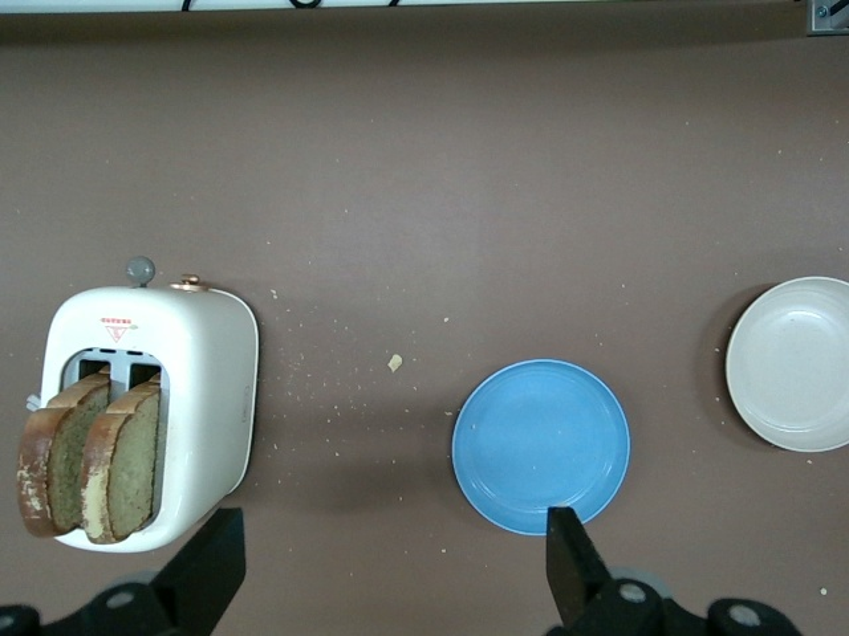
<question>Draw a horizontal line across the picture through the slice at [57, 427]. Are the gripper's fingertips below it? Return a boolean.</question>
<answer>True.</answer>
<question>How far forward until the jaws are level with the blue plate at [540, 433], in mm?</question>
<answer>414 mm from the fingertips.</answer>
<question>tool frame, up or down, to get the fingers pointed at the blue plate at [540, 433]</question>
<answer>Move the gripper down.</answer>
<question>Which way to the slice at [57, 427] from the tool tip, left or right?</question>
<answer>The answer is left.</answer>
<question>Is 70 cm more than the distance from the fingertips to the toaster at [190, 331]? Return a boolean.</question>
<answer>true</answer>
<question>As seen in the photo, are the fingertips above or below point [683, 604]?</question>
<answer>In the photo, the fingertips are above point [683, 604].</answer>
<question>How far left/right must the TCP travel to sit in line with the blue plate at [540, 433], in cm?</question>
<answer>Best guess: 13.6 cm to the right.</answer>
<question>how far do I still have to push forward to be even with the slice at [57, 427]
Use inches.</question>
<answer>Roughly 7.7 in ahead of the tips.</answer>
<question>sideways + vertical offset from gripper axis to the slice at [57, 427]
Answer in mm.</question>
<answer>Move the gripper 254 mm to the left and 29 mm down.</answer>
